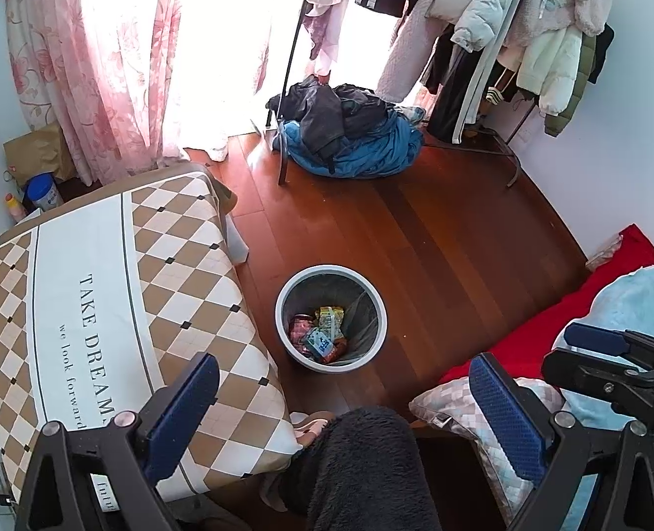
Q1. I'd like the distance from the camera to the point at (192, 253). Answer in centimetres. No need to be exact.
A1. 49cm.

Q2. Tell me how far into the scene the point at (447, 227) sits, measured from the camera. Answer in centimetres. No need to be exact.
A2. 128cm.

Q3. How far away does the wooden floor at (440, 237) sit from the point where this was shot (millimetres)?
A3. 1242mm.

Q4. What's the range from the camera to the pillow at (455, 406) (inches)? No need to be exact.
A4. 21in.

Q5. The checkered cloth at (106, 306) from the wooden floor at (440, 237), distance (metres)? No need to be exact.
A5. 1.21m.

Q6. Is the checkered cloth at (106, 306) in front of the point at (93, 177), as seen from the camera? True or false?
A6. True.

